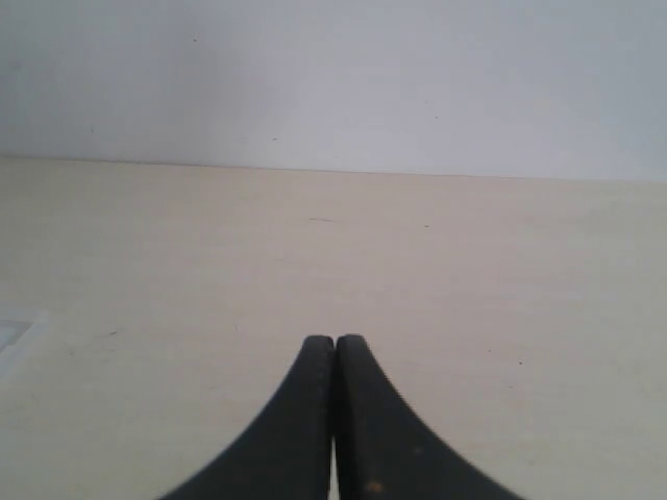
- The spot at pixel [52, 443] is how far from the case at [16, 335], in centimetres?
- Looks like 12.3 cm.
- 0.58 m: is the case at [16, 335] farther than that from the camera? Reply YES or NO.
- NO
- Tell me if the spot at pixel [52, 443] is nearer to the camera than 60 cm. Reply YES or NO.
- YES
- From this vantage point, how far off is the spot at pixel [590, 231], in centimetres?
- I'd say 57.8 cm.
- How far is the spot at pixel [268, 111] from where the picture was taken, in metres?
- It's roughly 0.662 m from the lens.
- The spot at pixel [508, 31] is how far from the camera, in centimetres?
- 59.7 cm or so.
